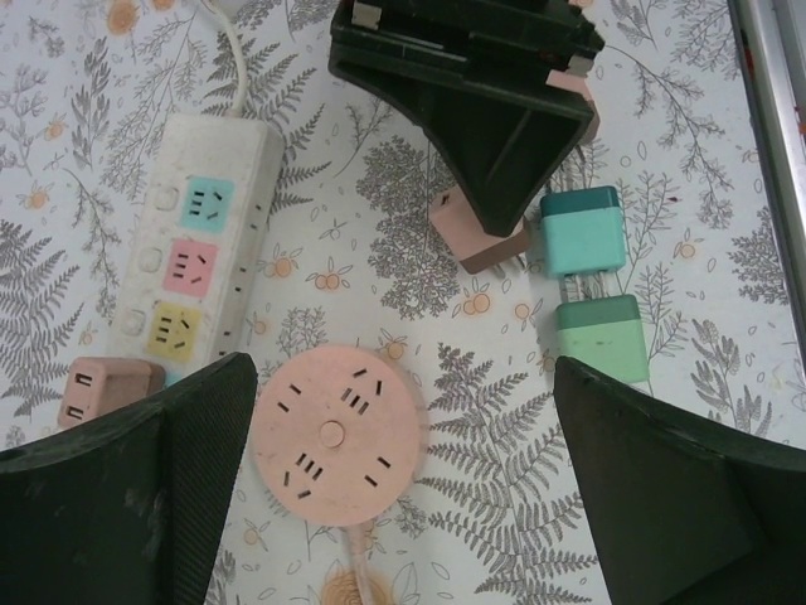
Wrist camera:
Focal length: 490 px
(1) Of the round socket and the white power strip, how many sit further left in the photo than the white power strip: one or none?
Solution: None
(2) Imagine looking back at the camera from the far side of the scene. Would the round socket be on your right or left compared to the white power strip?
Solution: Left
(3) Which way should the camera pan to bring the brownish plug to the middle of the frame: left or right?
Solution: Left
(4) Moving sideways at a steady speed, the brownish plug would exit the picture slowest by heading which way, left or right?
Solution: Right
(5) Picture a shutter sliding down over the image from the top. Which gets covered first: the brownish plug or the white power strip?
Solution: The white power strip
